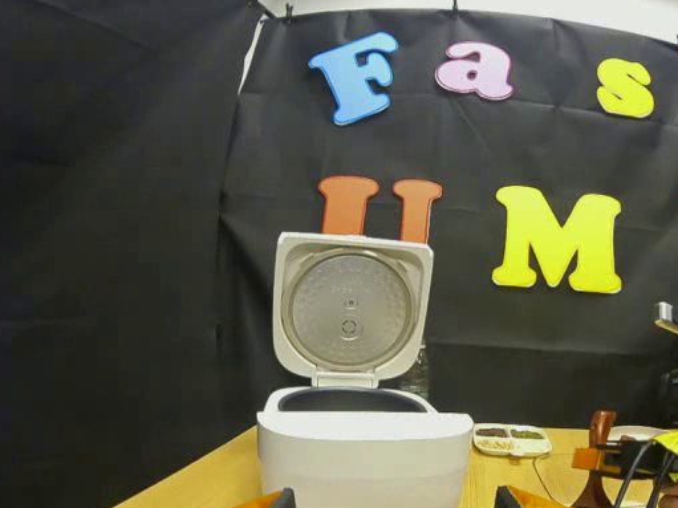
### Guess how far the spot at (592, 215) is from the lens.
93.2 centimetres

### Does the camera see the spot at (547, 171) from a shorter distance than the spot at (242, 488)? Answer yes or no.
no

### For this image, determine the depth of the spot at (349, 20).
120.7 centimetres

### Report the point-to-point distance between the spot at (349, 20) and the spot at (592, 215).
102.2 centimetres

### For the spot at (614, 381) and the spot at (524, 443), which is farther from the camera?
the spot at (614, 381)

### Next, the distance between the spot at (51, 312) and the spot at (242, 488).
56.2 centimetres

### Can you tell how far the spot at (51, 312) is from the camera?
71.9 centimetres

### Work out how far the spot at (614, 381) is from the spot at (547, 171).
64.1 centimetres

